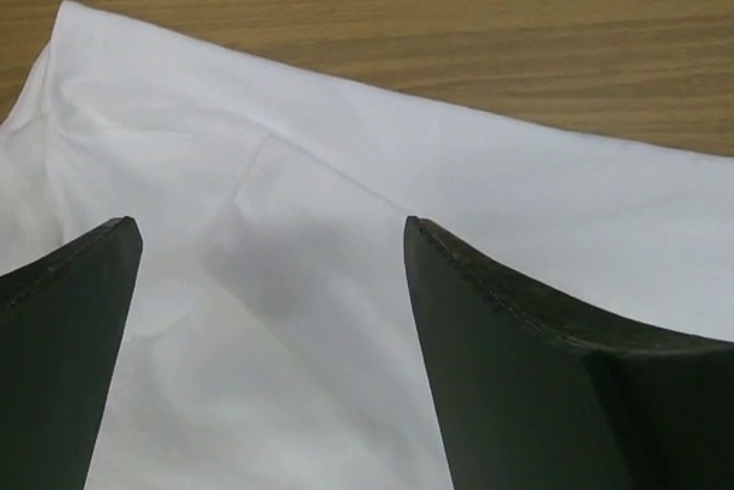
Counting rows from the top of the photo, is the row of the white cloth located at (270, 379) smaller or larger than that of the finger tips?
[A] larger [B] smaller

[A] larger

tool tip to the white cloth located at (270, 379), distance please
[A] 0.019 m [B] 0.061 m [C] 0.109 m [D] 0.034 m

[C] 0.109 m

